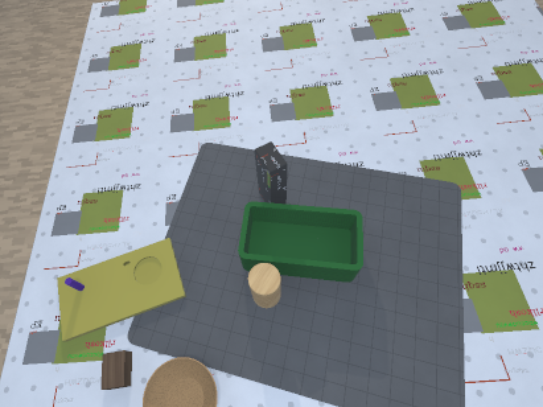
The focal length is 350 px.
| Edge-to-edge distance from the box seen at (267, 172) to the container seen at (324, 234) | 1.1 cm |
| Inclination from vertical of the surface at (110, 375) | 90 deg |
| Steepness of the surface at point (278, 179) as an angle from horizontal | 90 deg |
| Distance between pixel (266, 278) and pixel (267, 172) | 12.2 cm |
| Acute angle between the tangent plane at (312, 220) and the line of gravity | 2 deg |
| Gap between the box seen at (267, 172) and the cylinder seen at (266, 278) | 9.7 cm |
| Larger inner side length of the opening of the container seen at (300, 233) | 13.3 cm |
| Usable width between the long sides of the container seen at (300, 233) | 6.4 cm |
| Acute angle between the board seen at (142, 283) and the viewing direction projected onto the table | 71 deg |
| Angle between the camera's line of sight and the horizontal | 63 deg |
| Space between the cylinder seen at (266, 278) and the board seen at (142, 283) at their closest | 8.6 cm |
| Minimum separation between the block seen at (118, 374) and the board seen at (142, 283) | 3.5 cm |
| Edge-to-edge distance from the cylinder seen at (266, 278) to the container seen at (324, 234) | 0.8 cm |
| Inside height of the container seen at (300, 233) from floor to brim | 4.6 cm |
